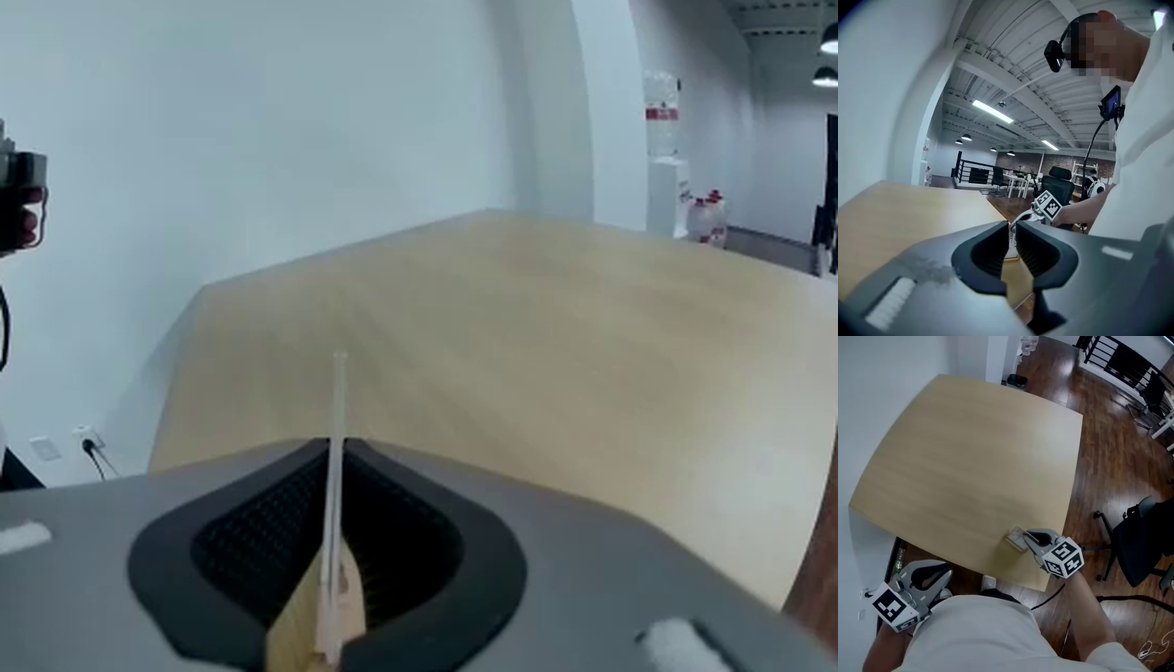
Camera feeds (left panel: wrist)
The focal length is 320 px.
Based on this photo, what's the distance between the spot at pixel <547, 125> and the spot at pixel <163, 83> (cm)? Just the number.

128.9

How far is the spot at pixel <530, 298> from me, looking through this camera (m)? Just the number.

0.507

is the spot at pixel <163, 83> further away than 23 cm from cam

Yes.

